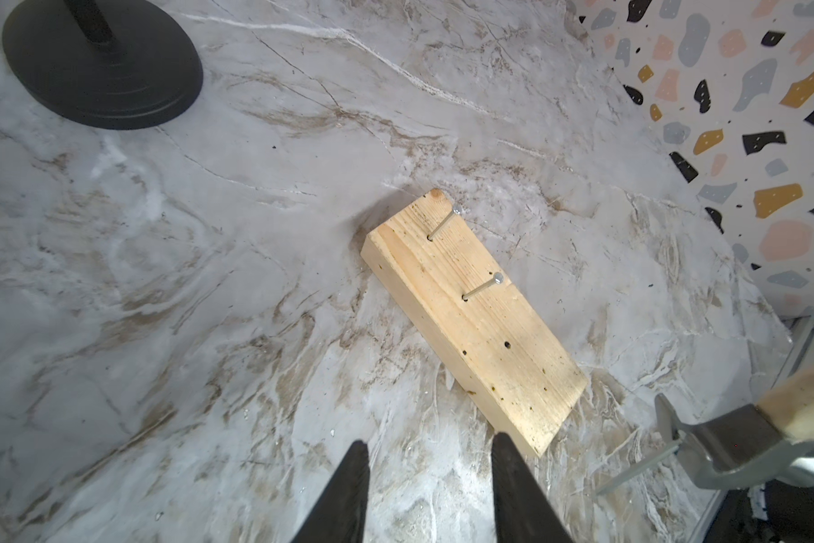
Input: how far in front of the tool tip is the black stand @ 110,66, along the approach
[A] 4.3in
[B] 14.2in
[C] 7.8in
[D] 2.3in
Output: [C]
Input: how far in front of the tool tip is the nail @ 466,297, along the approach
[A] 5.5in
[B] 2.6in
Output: [A]
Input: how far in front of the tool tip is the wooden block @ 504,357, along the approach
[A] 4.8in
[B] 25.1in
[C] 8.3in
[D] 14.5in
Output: [A]
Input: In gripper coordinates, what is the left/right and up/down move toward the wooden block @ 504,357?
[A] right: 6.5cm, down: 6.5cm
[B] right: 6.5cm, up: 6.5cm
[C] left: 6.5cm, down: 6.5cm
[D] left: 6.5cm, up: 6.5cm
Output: [A]
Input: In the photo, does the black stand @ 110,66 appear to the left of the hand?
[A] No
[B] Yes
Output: [B]
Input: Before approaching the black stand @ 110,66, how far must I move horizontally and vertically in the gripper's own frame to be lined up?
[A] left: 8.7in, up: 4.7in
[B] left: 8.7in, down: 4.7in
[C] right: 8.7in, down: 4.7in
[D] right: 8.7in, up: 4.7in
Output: [A]
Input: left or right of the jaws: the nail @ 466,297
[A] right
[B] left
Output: [A]
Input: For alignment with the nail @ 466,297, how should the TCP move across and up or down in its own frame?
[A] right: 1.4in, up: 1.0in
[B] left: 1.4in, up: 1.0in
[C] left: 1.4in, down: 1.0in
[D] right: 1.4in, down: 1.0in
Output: [D]
